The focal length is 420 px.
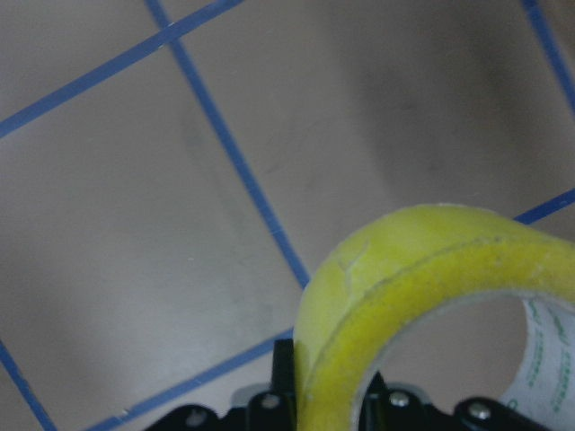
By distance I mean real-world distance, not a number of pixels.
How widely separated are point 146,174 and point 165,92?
6.3cm

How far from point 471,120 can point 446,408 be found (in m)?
0.23

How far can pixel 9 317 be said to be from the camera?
330 millimetres

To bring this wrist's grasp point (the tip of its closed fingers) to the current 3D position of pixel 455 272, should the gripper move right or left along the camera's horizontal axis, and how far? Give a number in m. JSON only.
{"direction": "right", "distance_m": 0.031}

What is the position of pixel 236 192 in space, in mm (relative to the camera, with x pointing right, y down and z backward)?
(-40, -17, -315)

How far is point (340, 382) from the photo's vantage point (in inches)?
4.50

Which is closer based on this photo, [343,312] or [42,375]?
[343,312]

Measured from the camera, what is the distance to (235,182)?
314mm

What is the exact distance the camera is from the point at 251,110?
1.007 feet

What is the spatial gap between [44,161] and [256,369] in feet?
0.75

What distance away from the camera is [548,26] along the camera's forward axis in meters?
0.30

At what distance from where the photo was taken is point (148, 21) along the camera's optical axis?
0.30 m

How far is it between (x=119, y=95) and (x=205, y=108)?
6.4 cm

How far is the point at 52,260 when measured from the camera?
0.32m

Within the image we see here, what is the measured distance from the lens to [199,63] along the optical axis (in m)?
0.30

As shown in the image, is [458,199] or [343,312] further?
[458,199]

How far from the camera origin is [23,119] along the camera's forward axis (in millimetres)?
311

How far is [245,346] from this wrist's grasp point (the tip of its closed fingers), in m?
0.18

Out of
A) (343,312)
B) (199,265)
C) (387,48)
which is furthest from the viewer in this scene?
(199,265)

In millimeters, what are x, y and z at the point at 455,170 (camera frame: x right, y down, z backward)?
(123, -34, -311)

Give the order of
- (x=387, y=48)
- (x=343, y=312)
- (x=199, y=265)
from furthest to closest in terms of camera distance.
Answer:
(x=199, y=265)
(x=387, y=48)
(x=343, y=312)

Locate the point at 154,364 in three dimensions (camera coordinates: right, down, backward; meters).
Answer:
(-0.107, 0.119, -0.334)

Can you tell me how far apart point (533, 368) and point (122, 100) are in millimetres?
299

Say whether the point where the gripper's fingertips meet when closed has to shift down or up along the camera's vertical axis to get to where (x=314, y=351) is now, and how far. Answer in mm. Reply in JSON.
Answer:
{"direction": "up", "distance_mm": 18}

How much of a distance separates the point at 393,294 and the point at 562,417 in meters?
0.09

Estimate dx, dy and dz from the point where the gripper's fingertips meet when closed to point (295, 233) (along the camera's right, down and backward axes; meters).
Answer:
(-0.007, -0.044, -0.159)
